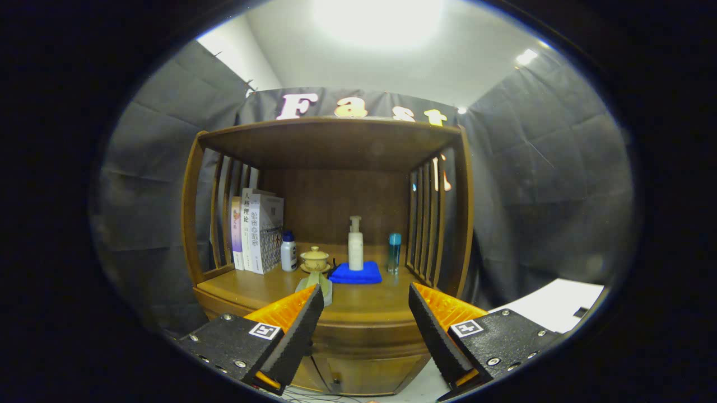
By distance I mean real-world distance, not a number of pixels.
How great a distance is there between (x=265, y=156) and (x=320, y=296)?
1.450ft

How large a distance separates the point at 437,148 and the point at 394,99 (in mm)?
1133

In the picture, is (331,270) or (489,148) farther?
(489,148)

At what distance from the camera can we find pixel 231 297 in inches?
10.21

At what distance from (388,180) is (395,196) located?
2.55 inches

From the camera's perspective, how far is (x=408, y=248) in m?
0.574

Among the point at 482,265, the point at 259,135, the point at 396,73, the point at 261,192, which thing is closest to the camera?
the point at 259,135

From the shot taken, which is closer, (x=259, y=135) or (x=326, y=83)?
(x=259, y=135)

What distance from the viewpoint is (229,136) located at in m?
0.264

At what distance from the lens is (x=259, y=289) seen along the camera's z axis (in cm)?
33.0

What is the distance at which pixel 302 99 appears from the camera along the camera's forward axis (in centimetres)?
104.2

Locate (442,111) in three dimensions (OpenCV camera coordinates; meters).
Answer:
(0.646, -0.928, 1.210)

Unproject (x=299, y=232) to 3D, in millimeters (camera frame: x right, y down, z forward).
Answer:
(-219, 90, 592)

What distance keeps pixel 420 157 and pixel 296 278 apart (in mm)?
482

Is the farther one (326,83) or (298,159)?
(326,83)

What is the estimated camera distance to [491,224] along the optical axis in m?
0.891

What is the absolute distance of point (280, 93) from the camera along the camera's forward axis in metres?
1.023

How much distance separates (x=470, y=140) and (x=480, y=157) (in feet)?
0.697

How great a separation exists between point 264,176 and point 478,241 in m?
1.184

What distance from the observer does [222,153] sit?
34.1cm

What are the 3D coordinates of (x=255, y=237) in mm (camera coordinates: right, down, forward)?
(-281, 84, 412)

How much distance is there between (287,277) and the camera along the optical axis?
0.424 metres

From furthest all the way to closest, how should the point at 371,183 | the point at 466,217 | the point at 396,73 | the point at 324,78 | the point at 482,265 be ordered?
the point at 324,78 → the point at 396,73 → the point at 482,265 → the point at 371,183 → the point at 466,217
